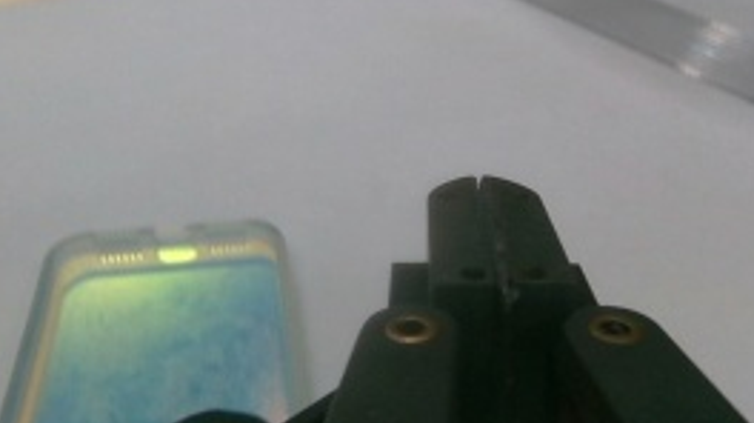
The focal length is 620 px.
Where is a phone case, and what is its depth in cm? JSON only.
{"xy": [147, 392], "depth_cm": 17.5}
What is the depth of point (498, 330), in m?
0.077
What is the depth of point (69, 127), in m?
0.260
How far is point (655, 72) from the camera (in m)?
0.372
